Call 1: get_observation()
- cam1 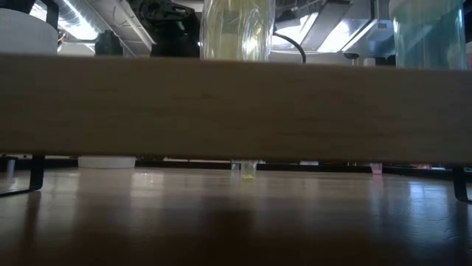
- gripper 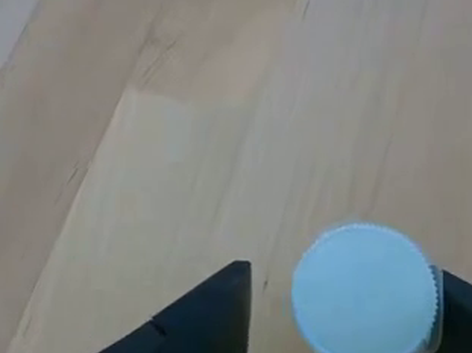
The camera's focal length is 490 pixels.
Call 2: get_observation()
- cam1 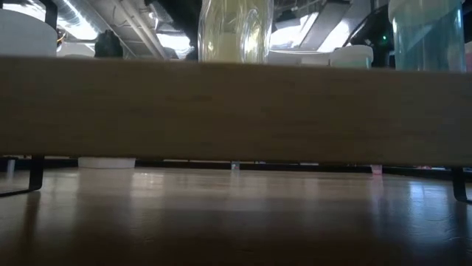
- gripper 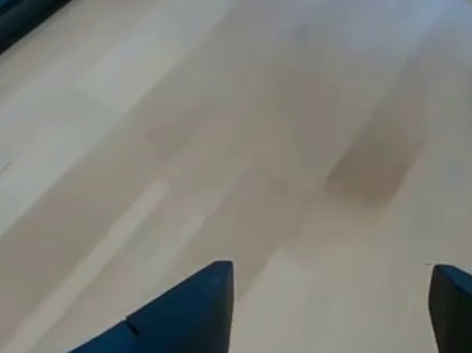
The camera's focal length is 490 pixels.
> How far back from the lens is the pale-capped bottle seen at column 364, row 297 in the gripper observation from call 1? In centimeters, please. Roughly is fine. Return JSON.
{"value_cm": 8}
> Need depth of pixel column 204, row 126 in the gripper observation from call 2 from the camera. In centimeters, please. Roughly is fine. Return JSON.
{"value_cm": 36}
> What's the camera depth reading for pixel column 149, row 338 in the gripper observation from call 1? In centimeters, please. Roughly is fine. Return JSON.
{"value_cm": 7}
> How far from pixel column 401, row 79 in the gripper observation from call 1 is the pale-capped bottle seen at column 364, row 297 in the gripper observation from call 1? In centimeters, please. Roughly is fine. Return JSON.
{"value_cm": 11}
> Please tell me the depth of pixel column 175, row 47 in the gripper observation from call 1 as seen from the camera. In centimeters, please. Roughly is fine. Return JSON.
{"value_cm": 18}
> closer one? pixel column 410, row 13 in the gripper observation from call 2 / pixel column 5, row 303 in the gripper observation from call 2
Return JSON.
{"value": "pixel column 5, row 303 in the gripper observation from call 2"}
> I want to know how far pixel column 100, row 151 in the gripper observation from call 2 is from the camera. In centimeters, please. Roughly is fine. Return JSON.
{"value_cm": 35}
